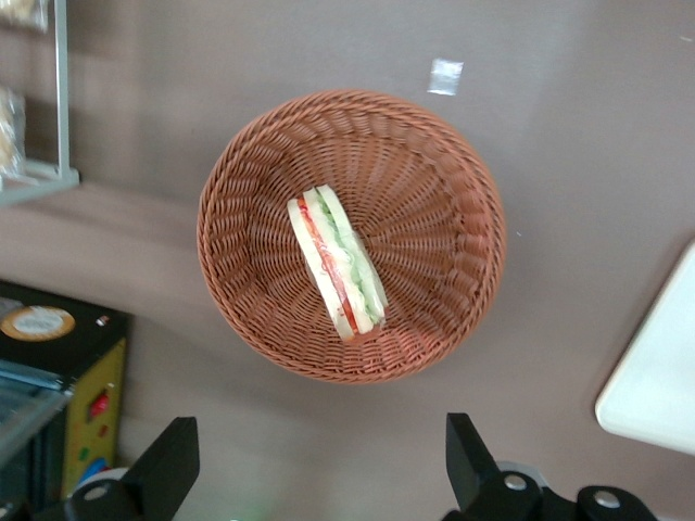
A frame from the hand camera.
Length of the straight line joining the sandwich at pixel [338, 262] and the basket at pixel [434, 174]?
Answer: Straight line: 13.7 cm.
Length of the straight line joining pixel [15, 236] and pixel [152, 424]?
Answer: Straight line: 28.5 cm.
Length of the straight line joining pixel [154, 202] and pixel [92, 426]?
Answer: Straight line: 26.3 cm.
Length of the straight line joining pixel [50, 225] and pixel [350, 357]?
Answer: Straight line: 36.5 cm.
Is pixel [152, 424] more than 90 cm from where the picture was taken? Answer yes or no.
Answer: no
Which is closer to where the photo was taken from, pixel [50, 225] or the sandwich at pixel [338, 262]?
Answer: The closer one is the sandwich at pixel [338, 262].
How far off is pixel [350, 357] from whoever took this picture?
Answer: About 46.5 cm from the camera.
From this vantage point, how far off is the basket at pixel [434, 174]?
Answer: Its depth is about 41.8 cm.
